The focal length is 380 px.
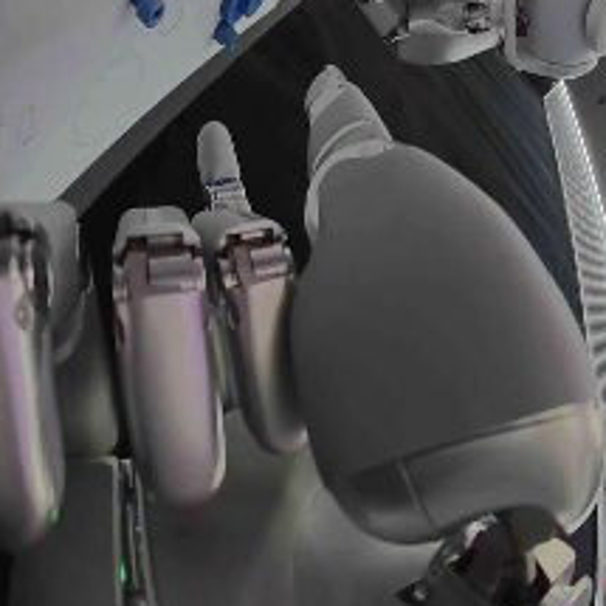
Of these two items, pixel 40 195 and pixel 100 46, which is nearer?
pixel 100 46

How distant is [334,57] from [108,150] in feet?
3.218

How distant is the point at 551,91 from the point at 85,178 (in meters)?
3.234

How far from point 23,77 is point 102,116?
11.5 centimetres

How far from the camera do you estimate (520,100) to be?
214.1 centimetres

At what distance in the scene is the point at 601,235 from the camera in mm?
1624

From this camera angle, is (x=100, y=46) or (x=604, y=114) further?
(x=604, y=114)

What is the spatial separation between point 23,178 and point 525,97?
293.4cm

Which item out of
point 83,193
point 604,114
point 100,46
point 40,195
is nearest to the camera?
point 100,46

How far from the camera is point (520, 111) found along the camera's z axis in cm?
204.7

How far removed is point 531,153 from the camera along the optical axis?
6.327ft

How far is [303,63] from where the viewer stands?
98.1cm

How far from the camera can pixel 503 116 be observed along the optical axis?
181.2 centimetres

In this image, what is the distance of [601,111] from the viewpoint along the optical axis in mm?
1874

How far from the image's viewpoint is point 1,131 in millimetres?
134

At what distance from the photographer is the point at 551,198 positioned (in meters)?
1.899

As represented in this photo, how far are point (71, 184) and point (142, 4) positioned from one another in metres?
0.153

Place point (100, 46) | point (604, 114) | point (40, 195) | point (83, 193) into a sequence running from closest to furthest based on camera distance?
point (100, 46)
point (40, 195)
point (83, 193)
point (604, 114)

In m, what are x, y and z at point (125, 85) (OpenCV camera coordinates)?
(-0.122, -0.109, 0.220)

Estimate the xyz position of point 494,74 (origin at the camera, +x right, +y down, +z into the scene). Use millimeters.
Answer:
(1213, -1093, 1976)

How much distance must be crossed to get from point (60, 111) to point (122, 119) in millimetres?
83

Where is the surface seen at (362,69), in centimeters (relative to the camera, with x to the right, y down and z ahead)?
(19.8, -62.0, 114.4)
